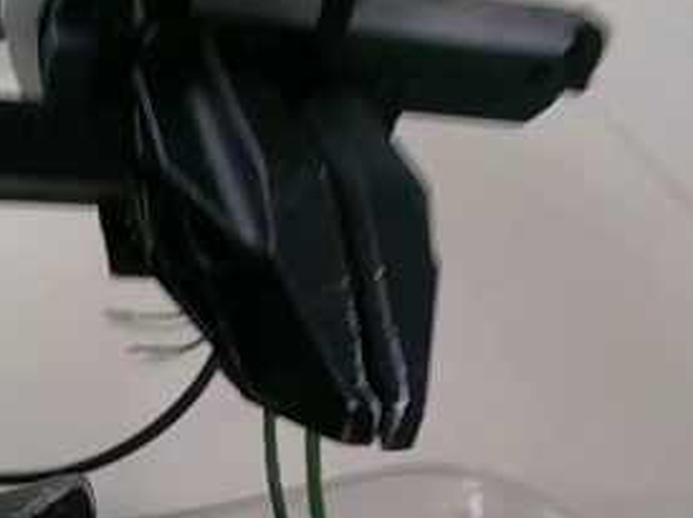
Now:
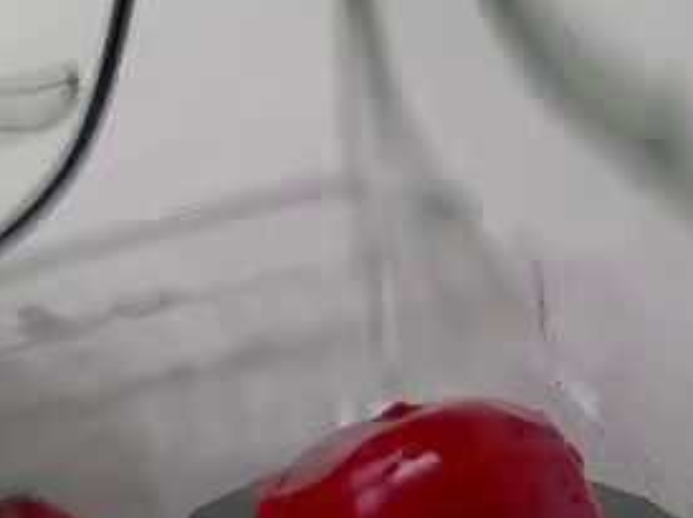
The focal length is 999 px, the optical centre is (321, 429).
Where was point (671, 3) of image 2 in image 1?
out of view
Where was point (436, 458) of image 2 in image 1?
moved
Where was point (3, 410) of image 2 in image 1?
out of view
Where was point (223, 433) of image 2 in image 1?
out of view
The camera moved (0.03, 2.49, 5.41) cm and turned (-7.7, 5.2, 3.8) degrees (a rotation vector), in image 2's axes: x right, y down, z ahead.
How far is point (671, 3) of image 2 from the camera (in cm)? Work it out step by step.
Same point in image 1: out of view, so can't triangulate
Estimated depth ≈ 39.0 cm
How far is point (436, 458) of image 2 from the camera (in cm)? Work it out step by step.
Same point in image 1: it moved, so can't triangulate
Estimated depth ≈ 6.6 cm
